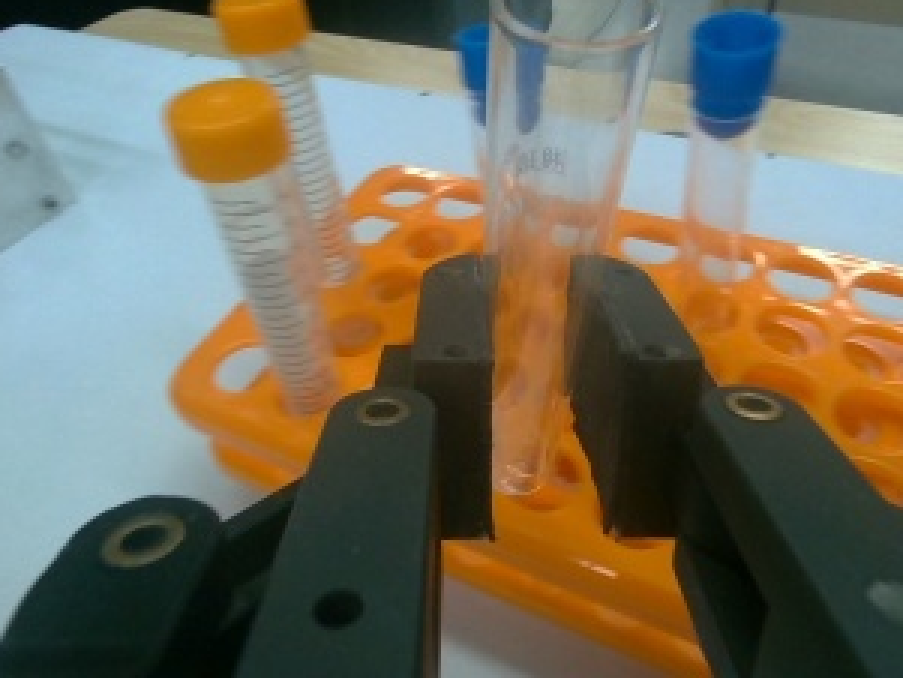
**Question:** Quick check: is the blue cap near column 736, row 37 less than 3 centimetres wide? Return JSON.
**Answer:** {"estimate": true}

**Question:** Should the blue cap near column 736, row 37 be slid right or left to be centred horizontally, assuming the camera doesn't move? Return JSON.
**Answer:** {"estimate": "left"}

